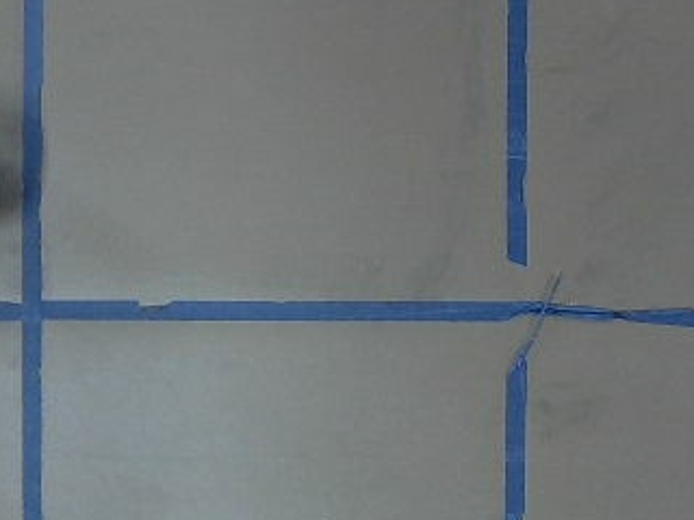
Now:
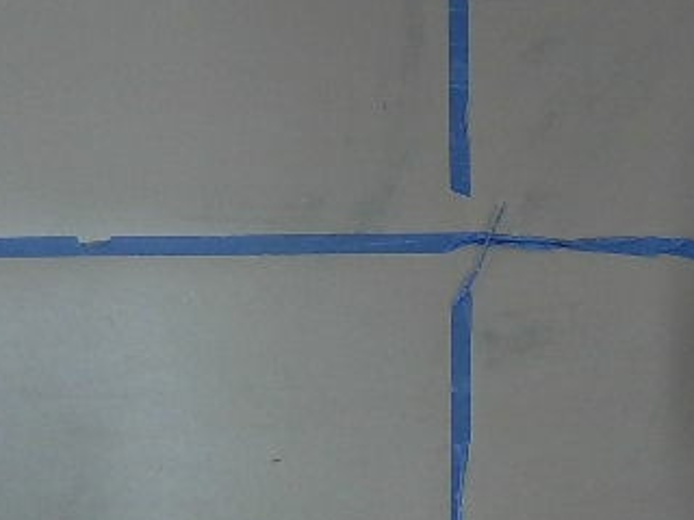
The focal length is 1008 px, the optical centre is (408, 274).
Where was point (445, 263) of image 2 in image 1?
[501, 332]
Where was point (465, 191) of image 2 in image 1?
[521, 261]
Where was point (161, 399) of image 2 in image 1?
[216, 463]
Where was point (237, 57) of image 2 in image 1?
[299, 127]
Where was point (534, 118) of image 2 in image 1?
[592, 189]
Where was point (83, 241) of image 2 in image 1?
[144, 305]
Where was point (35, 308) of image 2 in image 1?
[96, 371]
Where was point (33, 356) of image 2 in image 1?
[92, 418]
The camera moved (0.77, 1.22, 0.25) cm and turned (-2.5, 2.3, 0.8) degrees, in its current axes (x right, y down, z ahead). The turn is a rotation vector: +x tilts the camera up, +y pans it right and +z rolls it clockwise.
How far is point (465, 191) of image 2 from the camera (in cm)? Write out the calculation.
Same point in image 1: (521, 261)
Lens distortion: small
Corrected for the turn = (521, 261) rotated by (2.5, -2.3, -0.8) degrees = (480, 216)
Shift in y = 216 − 191 = 25 px
Pixels from centre = 216 − 274 = -58 px
Depth = (focal length × move down − pixels from centre × move ahead) ÷ shift = (1008 × 1.22 − (-58) × 0.25) ÷ 25 = (1229.76 − (-14.5)) ÷ 25 = 1244.26 ÷ 25 = 49.8 cm
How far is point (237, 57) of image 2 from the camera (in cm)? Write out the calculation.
Same point in image 1: (299, 127)
Lens distortion: small
Corrected for the turn = (299, 127) rotated by (2.5, -2.3, -0.8) degrees = (255, 83)
Shift in y = 83 − 57 = 26 px
Pixels from centre = 83 − 274 = -191 px
Depth = (focal length × move down − pixels from centre × move ahead) ÷ shift = (1008 × 1.22 − (-191) × 0.25) ÷ 26 = (1229.76 − (-47.75)) ÷ 26 = 1277.51 ÷ 26 = 49.1 cm
